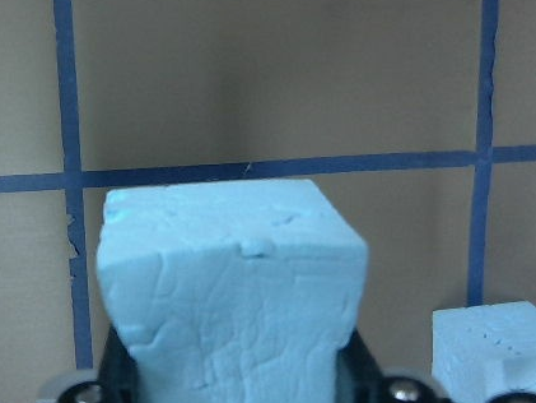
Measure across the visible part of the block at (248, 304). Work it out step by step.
Real size ≈ 5.9 cm
Edge pixels: (106, 304), (358, 304)
Size in pixels = 358 - 106 = 252 px
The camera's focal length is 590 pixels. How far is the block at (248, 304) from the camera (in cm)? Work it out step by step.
Distance = focal length * real size / size in pixels = 590 * 5.9 / 252 = 13.8 cm
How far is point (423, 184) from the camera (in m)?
0.348
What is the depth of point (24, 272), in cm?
34.1
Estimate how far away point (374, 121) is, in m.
0.341
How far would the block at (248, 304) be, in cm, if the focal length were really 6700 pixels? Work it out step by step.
Distance = focal length * real size / size in pixels = 6700 * 5.9 / 252 = 156.9 cm
